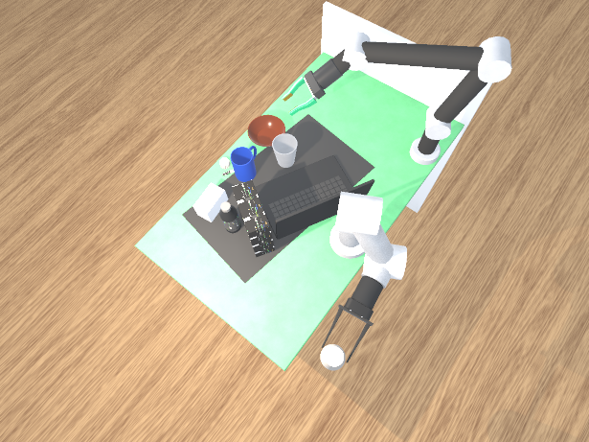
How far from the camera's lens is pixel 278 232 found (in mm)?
1231

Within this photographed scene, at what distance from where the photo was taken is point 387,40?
1.412 meters

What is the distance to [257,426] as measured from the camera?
5.722 ft

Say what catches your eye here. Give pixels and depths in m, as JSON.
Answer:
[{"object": "mug", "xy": [242, 158], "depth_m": 1.401}, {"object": "bowl", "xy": [265, 129], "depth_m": 1.493}, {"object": "cup", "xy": [284, 147], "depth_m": 1.417}, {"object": "box", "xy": [254, 218], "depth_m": 1.128}]

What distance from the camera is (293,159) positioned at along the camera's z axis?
4.583 feet

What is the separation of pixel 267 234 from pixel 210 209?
0.244 meters

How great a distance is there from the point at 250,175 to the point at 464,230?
4.157ft

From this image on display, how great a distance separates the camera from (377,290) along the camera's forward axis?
109.3 centimetres

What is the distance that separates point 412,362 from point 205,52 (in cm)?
226.0

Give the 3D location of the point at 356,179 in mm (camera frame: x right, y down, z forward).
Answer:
(215, -143, 1399)

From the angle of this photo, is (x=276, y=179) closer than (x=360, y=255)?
No

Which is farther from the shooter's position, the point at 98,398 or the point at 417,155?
the point at 98,398

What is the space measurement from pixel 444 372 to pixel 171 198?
1620 mm

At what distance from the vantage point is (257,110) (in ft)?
8.064

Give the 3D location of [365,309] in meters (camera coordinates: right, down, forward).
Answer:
(0.188, 0.234, 1.080)

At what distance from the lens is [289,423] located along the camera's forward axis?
1.746 m

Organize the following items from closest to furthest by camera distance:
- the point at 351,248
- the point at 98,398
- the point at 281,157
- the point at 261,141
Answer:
the point at 351,248 < the point at 281,157 < the point at 261,141 < the point at 98,398

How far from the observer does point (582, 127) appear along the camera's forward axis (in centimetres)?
234.0
